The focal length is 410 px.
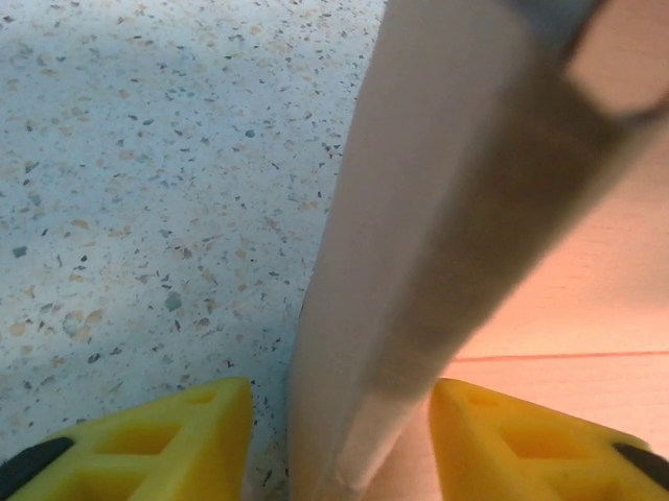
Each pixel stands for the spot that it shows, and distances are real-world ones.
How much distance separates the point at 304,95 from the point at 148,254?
83mm

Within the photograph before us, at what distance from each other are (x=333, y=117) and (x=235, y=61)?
4.1 cm

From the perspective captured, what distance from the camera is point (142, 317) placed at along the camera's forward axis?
0.345 feet

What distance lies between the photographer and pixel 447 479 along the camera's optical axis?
80mm

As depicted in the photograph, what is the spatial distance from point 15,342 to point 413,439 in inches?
4.04

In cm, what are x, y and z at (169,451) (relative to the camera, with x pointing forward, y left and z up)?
(6.1, 2.5, -3.0)

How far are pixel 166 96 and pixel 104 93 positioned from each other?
1.8cm

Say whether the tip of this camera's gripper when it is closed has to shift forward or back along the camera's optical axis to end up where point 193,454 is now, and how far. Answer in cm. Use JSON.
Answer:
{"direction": "back", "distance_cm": 3.3}

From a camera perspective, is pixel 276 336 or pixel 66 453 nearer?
pixel 66 453

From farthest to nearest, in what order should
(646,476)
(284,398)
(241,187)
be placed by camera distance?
(241,187), (284,398), (646,476)

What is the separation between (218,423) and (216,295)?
1.88 inches

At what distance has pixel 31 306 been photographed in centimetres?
9.8

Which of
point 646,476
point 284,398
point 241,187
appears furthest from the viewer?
point 241,187

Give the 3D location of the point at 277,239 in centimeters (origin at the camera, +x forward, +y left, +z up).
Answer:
(12.7, 1.8, 0.3)

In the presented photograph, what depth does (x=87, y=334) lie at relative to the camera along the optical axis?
100mm

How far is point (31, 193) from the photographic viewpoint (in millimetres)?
108

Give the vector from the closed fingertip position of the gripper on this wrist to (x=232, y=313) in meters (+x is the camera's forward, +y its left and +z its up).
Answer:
(0.020, 0.030, 0.016)

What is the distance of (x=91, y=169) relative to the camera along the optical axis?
11.6 cm

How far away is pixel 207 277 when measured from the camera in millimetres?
115

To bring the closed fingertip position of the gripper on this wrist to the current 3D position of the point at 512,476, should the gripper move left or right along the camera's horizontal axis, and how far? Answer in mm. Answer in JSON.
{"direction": "right", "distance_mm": 23}

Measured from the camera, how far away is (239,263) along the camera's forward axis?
4.71 inches

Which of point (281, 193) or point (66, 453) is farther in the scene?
point (281, 193)

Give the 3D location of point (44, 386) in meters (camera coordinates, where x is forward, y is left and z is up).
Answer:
(0.093, 0.067, -0.032)

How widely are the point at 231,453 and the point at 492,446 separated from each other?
0.160ft

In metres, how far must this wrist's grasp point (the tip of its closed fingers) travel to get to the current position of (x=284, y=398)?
0.023

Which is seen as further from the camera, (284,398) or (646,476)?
(284,398)

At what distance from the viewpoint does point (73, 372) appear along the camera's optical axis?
0.096 m
